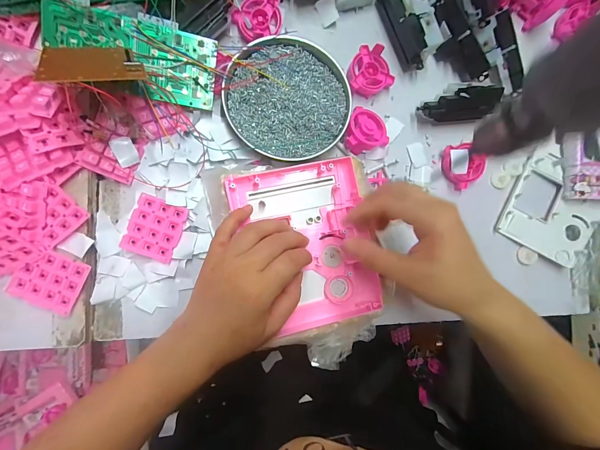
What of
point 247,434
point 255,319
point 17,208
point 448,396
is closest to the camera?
point 255,319

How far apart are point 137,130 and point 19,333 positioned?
0.734 feet

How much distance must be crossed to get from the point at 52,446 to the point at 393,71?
0.500 m

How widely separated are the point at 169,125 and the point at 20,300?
22.0cm

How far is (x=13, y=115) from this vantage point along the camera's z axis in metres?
0.246

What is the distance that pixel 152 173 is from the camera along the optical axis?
30.7 cm

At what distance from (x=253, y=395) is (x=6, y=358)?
0.708 meters

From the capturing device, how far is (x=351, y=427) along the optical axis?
36.7 cm

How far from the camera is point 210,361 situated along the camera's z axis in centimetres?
23.3

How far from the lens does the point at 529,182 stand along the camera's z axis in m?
0.372

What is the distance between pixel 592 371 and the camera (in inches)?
9.72

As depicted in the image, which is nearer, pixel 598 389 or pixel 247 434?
pixel 598 389

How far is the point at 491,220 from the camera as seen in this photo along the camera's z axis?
0.367 m

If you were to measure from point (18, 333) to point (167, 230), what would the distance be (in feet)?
0.537

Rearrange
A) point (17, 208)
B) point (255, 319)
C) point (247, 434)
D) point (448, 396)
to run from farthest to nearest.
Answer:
point (448, 396)
point (247, 434)
point (17, 208)
point (255, 319)

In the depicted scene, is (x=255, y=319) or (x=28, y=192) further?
(x=28, y=192)

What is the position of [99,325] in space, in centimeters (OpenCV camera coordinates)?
(-20.6, 10.3, 29.5)

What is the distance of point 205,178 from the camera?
0.298 m

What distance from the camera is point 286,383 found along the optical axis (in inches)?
15.44

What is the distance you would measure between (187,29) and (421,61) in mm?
264

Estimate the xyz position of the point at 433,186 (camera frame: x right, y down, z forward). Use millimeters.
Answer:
(166, -48, 358)

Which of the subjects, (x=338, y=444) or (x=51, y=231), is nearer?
(x=338, y=444)

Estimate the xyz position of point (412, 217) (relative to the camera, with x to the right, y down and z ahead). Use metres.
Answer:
(0.084, -0.006, 0.216)
